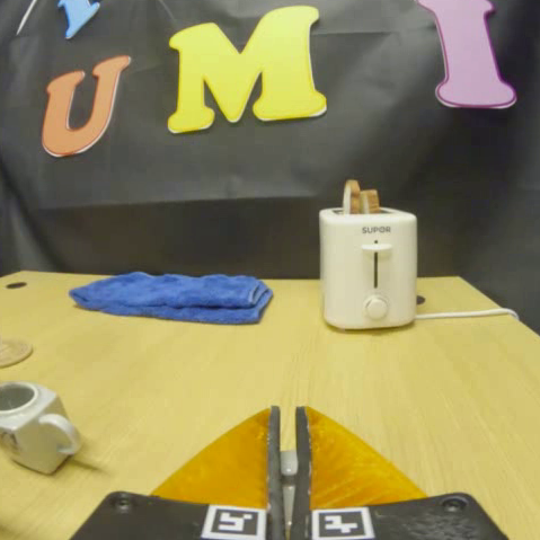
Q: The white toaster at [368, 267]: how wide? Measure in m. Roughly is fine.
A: approx. 0.12 m
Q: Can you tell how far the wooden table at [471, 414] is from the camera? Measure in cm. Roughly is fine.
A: approx. 24 cm
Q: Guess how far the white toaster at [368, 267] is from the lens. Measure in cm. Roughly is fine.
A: approx. 44 cm
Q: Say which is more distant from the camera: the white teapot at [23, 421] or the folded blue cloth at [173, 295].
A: the folded blue cloth
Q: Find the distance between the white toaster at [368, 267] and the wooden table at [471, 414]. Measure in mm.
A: approx. 242 mm
